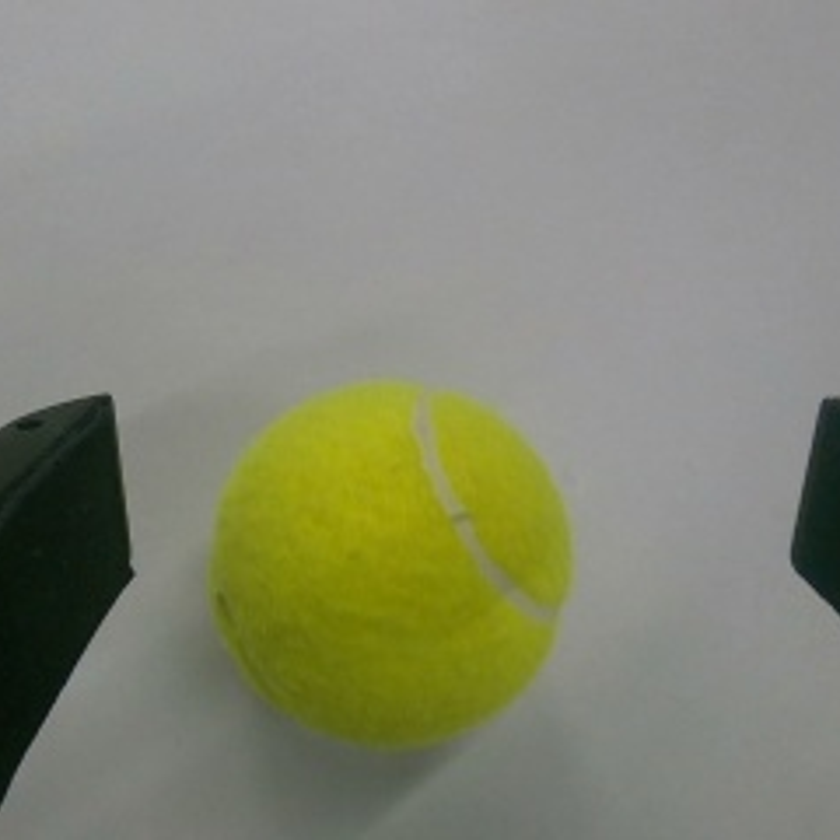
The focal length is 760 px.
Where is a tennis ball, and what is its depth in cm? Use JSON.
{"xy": [393, 565], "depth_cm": 11.4}
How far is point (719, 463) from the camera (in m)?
0.209
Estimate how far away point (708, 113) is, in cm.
26.3
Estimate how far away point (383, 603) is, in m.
0.114
